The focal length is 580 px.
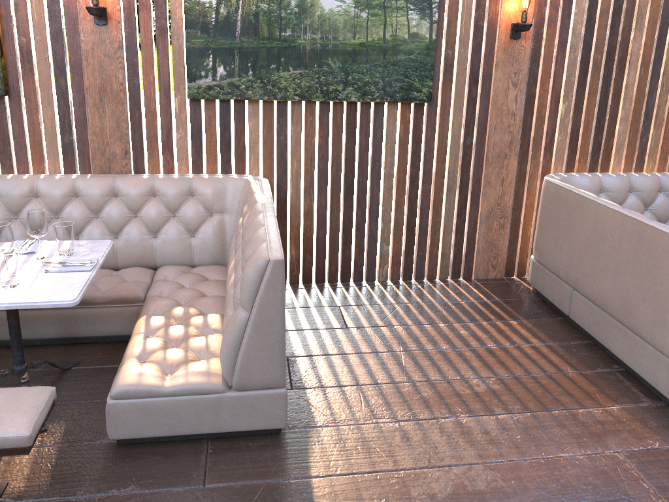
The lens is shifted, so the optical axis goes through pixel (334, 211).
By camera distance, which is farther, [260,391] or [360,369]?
[360,369]

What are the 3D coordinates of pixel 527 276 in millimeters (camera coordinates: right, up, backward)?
(1529, -508, -4577)

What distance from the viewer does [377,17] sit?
3789 millimetres

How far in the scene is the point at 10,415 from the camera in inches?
81.2

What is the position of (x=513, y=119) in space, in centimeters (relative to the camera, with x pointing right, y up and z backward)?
(130, 67, -419)

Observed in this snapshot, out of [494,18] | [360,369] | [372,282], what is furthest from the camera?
[372,282]

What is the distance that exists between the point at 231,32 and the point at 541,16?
2131 mm

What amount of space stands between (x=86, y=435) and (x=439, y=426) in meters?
1.60

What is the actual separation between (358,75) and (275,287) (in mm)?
1967

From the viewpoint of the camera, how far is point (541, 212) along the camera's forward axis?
4.10 metres

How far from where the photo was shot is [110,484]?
7.52 ft

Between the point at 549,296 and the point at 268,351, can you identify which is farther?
the point at 549,296

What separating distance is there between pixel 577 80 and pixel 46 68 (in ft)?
11.9

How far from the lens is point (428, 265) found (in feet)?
14.5

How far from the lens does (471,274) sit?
4.49 meters

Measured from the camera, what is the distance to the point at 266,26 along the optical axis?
3702mm

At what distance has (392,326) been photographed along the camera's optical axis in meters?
3.68

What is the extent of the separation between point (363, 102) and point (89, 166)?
1.89 meters

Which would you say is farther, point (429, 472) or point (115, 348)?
point (115, 348)

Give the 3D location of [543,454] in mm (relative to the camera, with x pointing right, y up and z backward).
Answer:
(917, -1065, -2539)

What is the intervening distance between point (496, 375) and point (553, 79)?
221 cm

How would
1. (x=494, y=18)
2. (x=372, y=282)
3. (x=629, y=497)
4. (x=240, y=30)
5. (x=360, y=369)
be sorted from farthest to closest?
(x=372, y=282)
(x=494, y=18)
(x=240, y=30)
(x=360, y=369)
(x=629, y=497)

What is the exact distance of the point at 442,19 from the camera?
154 inches
